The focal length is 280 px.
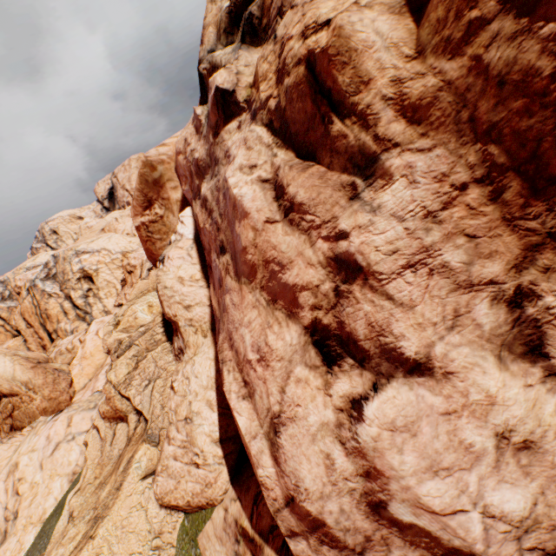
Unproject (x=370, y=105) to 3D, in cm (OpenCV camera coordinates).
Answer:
(71, -133, 214)

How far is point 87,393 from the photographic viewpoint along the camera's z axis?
77.7 ft

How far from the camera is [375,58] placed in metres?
2.10

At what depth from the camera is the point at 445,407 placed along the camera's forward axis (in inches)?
68.6

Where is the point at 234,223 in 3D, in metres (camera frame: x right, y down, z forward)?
(-0.49, -0.62, 3.20)

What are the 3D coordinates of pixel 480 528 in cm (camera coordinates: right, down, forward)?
(124, 153, 170)

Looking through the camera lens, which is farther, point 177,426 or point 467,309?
point 177,426

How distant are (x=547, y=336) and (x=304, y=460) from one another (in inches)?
72.7

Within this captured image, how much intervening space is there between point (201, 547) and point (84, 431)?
7784 mm

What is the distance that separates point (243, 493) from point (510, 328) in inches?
156

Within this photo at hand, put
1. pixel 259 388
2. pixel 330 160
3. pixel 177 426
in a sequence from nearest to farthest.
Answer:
pixel 330 160, pixel 259 388, pixel 177 426

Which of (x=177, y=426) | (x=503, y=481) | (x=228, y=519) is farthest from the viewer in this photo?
(x=177, y=426)

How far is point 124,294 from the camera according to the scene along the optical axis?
27703 mm

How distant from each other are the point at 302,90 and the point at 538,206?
2.08 meters

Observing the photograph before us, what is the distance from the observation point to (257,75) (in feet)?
11.1

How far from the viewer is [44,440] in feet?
30.8

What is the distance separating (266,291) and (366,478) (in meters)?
1.71

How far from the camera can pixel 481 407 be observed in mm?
1671

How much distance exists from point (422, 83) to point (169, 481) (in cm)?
580

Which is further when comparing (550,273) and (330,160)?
(330,160)

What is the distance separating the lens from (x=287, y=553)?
2.87 m

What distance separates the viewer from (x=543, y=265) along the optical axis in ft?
5.00

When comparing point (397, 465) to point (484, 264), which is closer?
point (484, 264)
